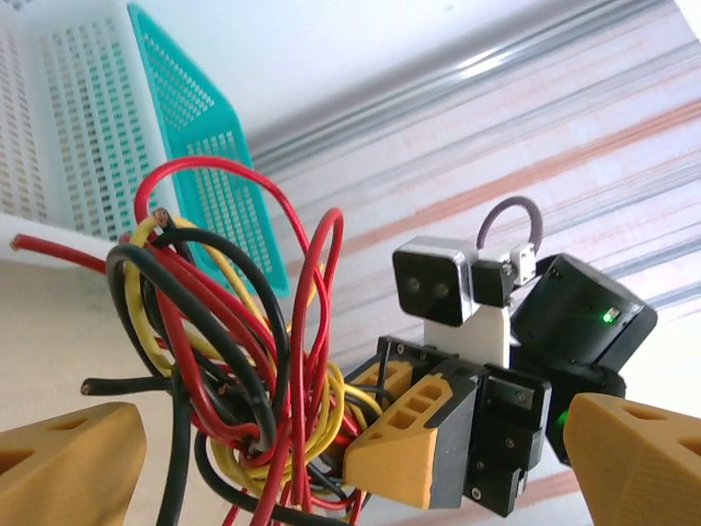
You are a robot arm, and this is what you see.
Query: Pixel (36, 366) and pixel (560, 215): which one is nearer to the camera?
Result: Pixel (36, 366) sits closer.
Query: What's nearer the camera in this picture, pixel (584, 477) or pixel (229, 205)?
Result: Pixel (584, 477) is nearer the lens.
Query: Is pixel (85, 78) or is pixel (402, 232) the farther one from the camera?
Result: Pixel (402, 232) is more distant.
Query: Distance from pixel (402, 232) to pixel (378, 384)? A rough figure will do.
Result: The distance is about 26 inches.
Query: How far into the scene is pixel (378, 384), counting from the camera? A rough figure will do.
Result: About 8 inches from the camera.
